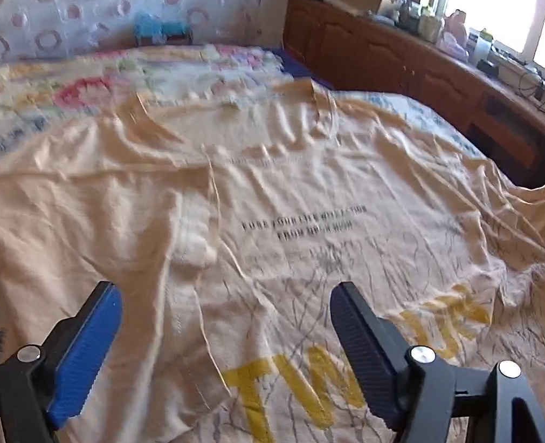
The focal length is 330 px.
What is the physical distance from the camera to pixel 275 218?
23.1 centimetres

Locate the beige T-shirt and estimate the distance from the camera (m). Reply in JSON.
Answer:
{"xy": [287, 218], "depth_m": 0.232}

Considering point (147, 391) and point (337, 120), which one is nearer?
point (147, 391)

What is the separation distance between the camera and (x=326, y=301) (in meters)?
0.191

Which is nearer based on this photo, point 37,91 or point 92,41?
point 37,91

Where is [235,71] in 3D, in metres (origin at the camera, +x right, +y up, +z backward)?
(-0.124, 0.545, -1.127)

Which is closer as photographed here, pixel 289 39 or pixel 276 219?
pixel 276 219

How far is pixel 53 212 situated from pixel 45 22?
188.6cm

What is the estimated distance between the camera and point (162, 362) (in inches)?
5.61

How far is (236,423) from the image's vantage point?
0.132 m

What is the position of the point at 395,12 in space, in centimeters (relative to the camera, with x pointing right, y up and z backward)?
(73.0, 113.0, -150.7)

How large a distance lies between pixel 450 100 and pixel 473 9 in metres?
0.746

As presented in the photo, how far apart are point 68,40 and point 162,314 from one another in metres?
1.980

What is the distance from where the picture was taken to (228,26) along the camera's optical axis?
1.856 m

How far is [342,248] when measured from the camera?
223 mm

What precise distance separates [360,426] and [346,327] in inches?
3.19

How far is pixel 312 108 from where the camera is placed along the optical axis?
1.184 ft

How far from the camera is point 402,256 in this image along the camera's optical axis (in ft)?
0.753
